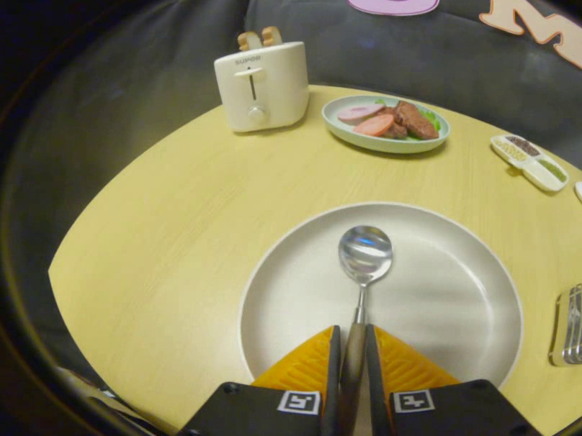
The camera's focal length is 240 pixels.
**In this image, which is closer: point <212, 98> or the large white plate at <453, 293>? Format: JSON**
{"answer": "large white plate at <453, 293>"}

**Not the pixel distance, the real one: how far is the cream toaster at <261, 83> from the round yellow table at <178, 206>? I need it in centimeters. Format: JSON**
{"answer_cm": 23}

**Is it the cream toaster at <261, 83> or point <201, 319> that's farther from the camera? Format: JSON**
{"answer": "cream toaster at <261, 83>"}

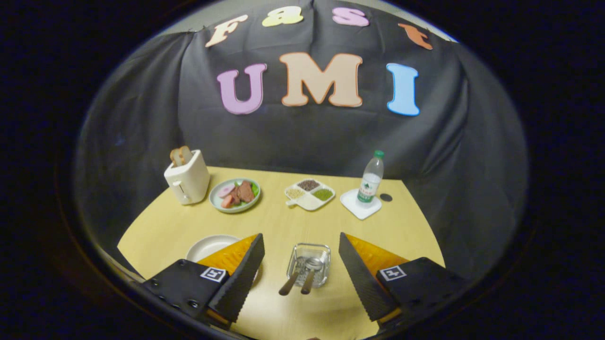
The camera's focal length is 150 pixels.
**In this image, which is closer: point <373, 254> or the white coaster at <360, 204>? Format: JSON**
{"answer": "point <373, 254>"}

**Not the pixel distance, the real one: how far is point <428, 187> from the white coaster at <360, 204>? I need it in centimeters. Format: JSON**
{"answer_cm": 43}

**Is it the white plate at <208, 245> or the white toaster at <187, 180> that's farther from the camera? Format: JSON**
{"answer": "white toaster"}

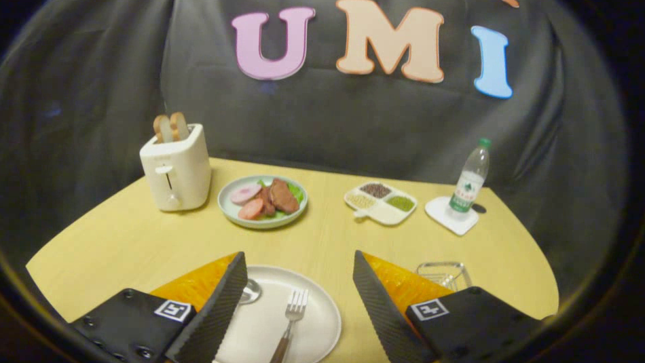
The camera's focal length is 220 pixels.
**In this image, which is closer: point <352, 202> or the pale wooden counter at <125, 241>? Format: JSON**
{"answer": "pale wooden counter at <125, 241>"}

**Not the pixel distance, the real one: how far is the white square coaster at <451, 215> from the pale wooden counter at <125, 241>? I need it in centimeters. Format: JSON**
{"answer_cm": 75}

**Is it the white plate at <316, 328> or the white square coaster at <451, 215> that's farther from the camera? Format: JSON**
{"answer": "white square coaster"}

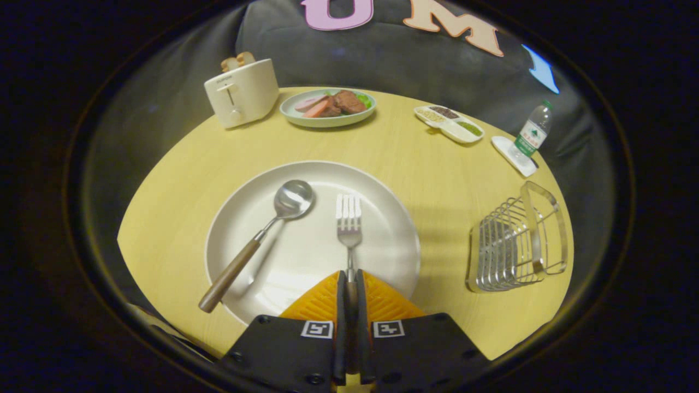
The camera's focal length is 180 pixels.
**In this image, which is closer: the cream toaster at <242, 91> or the fork at <349, 226>? Format: JSON**
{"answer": "fork"}

**Not the pixel distance, the real one: how far is the cream toaster at <242, 91> from the divided snack dish at <449, 124>? I need it in centimeters. Format: JSON**
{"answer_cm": 46}

**Is it the spoon at <294, 198> or point <260, 302> that's farther from the camera? Format: JSON**
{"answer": "spoon at <294, 198>"}

